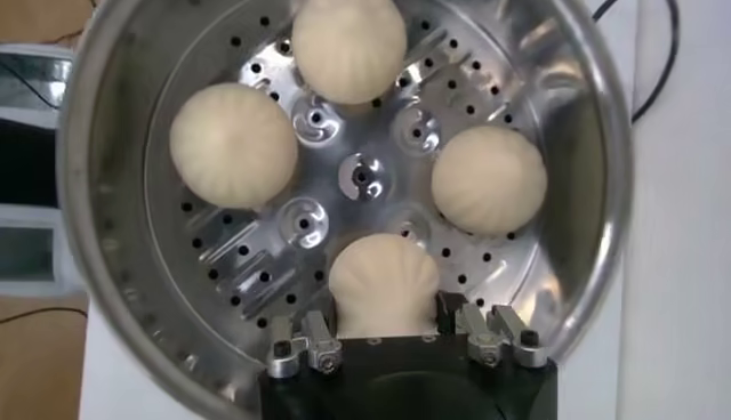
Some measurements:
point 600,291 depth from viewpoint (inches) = 8.4
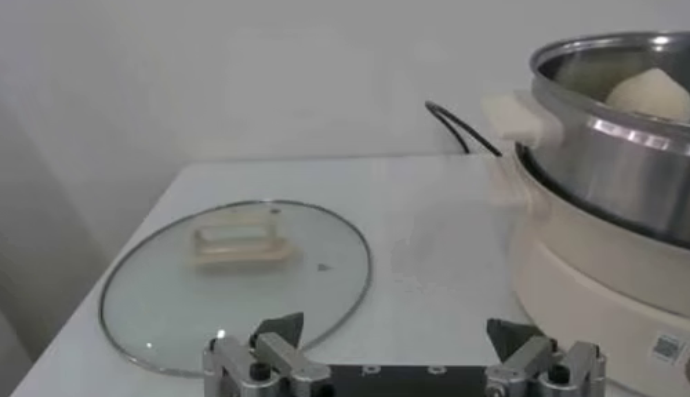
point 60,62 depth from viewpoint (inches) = 27.0
